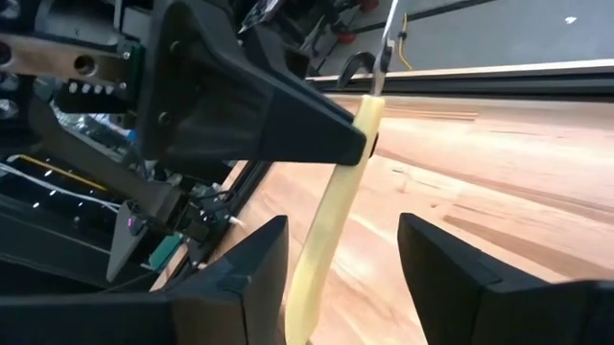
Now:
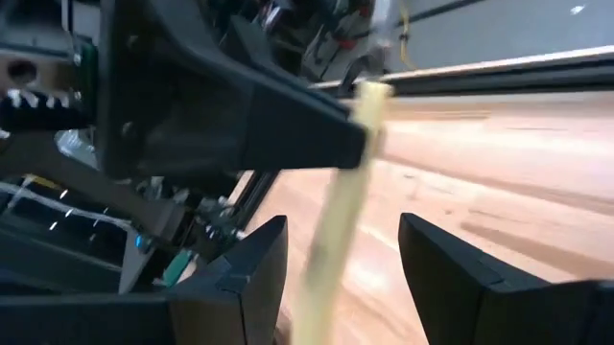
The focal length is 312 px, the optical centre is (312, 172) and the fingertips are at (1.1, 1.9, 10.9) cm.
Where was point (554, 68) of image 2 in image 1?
[545, 77]
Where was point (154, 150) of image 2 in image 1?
[182, 138]
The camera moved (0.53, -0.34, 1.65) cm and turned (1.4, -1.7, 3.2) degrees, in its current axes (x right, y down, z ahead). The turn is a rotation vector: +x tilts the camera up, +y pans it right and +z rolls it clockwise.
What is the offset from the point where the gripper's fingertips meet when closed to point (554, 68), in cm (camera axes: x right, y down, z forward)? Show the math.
Match in image 1: (545, 77)
Lens distortion: small
With the camera's turn undone = (545, 77) rotated by (-1.4, 1.7, -3.2) degrees = (552, 70)
Shift in x = 552 − 554 = -2 px, too small to triangulate
Estimated depth ≈ 25.8 cm
Right of the camera ≈ 20.3 cm
Down from the camera ≈ -8.8 cm
Offset = (right, down, depth) − fingertips = (20.3, -8.8, 25.8) − (1.1, 1.9, 10.9) = (19.2, -10.7, 14.9) cm
Is that point where the fingertips would close? no
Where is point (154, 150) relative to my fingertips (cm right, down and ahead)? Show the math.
Match in image 1: (182, 138)
Lens distortion: small
With the camera's turn undone = (182, 138) rotated by (-1.4, 1.7, -3.2) degrees = (192, 153)
Shift in x = 192 − 154 = 38 px
Pixels from centre = 192 − 312 = -120 px
Depth = (focal length × move right − pixels from centre × move ahead) ÷ shift = (312 × 0.53 − (-120) × 1.65) ÷ 38 = (165.36 − (-198)) ÷ 38 = 363.36 ÷ 38 = 9.6 cm
Right of the camera = (x − centre x) × depth ÷ focal length = (154 − 312) × 9.6 ÷ 312 = -4.9 cm
Down from the camera = (y − centre y) × depth ÷ focal length = (150 − 172) × 9.6 ÷ 312 = -0.7 cm
Offset = (right, down, depth) − fingertips = (-4.9, -0.7, 9.6) − (1.1, 1.9, 10.9) = (-6.0, -2.6, -1.3) cm
Is that point where the fingertips would close? no
